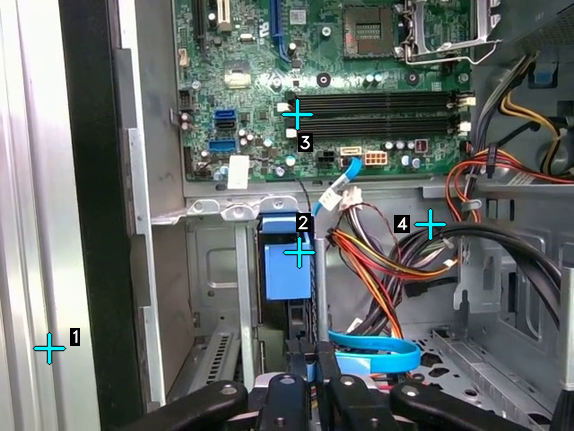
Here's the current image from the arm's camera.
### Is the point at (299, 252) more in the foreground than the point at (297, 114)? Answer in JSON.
{"result": true}

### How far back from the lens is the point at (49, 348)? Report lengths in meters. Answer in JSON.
{"result_m": 0.325}

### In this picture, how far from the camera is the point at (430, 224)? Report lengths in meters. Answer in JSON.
{"result_m": 0.322}

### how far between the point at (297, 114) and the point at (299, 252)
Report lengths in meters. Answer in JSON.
{"result_m": 0.164}

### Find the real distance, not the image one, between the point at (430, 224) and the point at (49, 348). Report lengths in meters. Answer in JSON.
{"result_m": 0.369}

